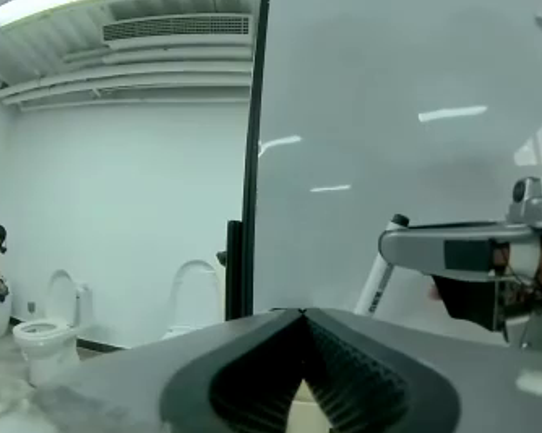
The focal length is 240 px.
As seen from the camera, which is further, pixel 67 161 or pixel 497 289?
pixel 67 161

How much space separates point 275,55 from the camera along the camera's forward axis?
1.242ft

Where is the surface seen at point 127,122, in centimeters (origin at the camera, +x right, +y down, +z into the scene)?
(-143.2, -88.2, 212.8)

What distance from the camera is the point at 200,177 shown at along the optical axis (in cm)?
204.8

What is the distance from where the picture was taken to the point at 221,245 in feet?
6.54

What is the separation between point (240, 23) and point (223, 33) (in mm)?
153

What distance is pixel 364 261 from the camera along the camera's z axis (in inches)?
12.62

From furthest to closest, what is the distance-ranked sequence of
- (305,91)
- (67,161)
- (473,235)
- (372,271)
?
1. (67,161)
2. (305,91)
3. (372,271)
4. (473,235)

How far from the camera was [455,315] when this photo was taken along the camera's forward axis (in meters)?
0.18

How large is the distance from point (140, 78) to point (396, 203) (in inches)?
92.89

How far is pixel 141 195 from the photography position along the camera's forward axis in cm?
204.7

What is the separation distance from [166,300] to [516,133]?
226.2 cm

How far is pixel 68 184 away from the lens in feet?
6.85

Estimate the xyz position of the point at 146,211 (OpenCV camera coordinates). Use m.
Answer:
(-1.076, -0.022, 2.032)

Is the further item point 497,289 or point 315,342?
point 497,289

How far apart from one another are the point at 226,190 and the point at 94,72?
65.48 inches

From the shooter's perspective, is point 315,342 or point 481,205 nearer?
point 315,342

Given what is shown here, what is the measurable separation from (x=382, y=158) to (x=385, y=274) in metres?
0.20

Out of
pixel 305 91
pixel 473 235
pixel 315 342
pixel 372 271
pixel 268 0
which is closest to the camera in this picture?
pixel 315 342

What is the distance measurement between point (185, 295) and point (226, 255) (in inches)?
64.75

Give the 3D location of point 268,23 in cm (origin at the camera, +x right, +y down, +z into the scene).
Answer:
(-1.1, -37.7, 39.1)

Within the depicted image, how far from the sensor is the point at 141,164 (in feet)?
6.81

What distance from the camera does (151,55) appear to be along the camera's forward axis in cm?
164.8
